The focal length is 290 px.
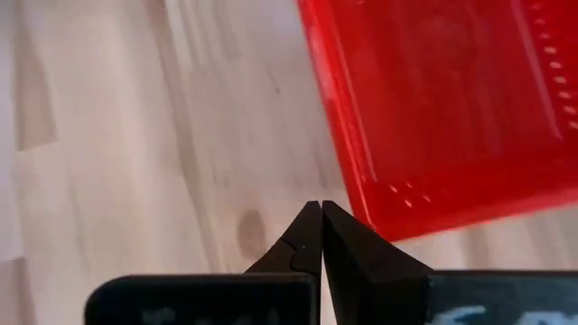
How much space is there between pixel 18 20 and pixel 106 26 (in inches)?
2.68

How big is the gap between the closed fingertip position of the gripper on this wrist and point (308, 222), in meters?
0.027

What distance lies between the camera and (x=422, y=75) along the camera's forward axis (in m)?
0.154

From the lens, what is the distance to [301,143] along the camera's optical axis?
0.166m

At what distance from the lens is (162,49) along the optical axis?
18.2 cm

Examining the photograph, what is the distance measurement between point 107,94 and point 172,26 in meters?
0.061

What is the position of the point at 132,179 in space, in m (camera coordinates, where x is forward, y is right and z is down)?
(0.181, -0.101, 0.011)

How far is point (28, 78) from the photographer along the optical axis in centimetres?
19.6

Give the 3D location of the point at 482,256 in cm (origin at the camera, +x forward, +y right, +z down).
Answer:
(14.9, 9.8, 4.9)

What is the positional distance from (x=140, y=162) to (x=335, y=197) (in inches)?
4.81

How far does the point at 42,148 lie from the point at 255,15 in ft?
0.544

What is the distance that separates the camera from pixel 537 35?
5.78 inches

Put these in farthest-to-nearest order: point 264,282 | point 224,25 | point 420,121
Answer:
point 224,25 → point 420,121 → point 264,282

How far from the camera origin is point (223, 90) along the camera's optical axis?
0.174m

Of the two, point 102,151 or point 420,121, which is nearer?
point 420,121

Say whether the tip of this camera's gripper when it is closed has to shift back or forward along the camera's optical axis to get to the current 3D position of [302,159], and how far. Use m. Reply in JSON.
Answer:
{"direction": "forward", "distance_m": 0.056}

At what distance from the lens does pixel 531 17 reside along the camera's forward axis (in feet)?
0.484

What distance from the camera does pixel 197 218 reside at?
6.83 inches

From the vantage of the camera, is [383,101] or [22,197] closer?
[383,101]

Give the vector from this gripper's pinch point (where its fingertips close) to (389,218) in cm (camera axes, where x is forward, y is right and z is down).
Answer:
(3.7, 3.8, 1.0)

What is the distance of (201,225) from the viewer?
173mm

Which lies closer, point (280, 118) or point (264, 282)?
point (264, 282)

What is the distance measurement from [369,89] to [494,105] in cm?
6.3

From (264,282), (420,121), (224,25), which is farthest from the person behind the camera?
(224,25)

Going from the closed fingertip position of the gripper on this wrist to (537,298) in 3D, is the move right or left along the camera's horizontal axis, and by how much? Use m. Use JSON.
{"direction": "right", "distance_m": 0.018}

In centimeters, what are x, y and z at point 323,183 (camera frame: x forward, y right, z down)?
(16.3, 1.7, 1.2)

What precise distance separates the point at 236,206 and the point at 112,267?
0.090 meters
